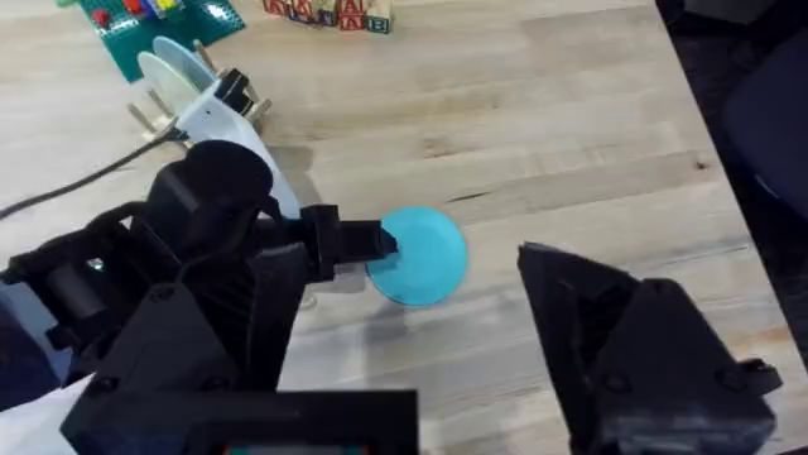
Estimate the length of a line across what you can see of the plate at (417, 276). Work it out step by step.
Real size ≈ 11.4 cm
Edges: (404, 303), (434, 210)
Size in the image = √((434 - 404)² + (303 - 210)²) = 98 px
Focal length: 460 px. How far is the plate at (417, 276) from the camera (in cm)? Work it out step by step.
Distance = focal length · real size / size in the image = 460 · 11.4 / 98 = 53.5 cm
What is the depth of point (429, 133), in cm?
57.8
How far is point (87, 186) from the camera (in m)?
0.527
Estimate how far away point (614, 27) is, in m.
0.649
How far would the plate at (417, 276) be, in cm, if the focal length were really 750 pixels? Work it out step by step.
Distance = focal length · real size / size in the image = 750 · 11.4 / 98 = 87.2 cm
